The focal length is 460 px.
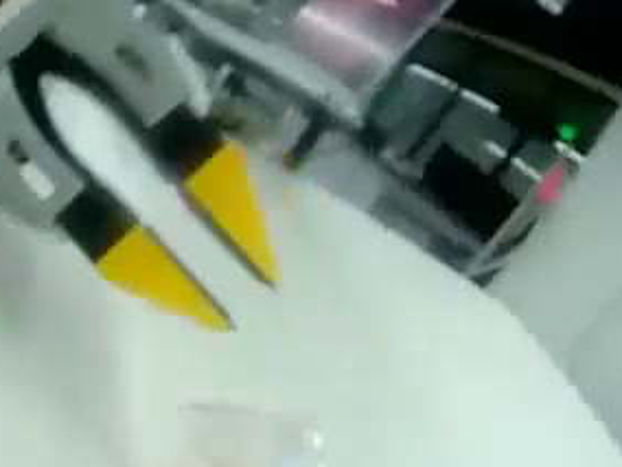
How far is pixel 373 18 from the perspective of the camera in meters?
0.698

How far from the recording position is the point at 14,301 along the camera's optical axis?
0.522 feet

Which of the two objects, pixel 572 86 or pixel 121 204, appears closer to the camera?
pixel 121 204

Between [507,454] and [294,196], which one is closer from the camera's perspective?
[507,454]

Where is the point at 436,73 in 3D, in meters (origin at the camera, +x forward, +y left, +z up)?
(4.286, -1.297, 1.560)

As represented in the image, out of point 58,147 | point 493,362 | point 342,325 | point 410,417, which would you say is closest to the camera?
point 58,147

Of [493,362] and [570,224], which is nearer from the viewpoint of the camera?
[493,362]

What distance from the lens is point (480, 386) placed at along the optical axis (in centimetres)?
47.2

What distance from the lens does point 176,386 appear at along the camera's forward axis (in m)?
0.187

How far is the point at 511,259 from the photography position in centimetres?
299.1

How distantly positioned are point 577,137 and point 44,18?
154.82 inches

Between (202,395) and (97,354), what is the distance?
5.1 centimetres

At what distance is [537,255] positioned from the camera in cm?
287.8

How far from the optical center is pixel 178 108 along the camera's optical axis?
0.144 meters

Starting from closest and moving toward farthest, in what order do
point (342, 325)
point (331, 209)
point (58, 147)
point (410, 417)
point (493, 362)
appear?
point (58, 147)
point (410, 417)
point (342, 325)
point (493, 362)
point (331, 209)

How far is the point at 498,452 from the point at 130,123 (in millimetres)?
392

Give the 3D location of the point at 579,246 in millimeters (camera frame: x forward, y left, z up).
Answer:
(2692, -1795, -55)

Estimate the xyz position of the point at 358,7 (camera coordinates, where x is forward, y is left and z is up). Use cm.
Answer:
(74.1, -9.9, 39.0)

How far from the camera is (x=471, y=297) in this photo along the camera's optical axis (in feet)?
3.050

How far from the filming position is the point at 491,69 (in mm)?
3909

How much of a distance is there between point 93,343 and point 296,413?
4.34 inches

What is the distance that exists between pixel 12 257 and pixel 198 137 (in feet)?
0.368

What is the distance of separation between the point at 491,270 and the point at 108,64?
322.8cm
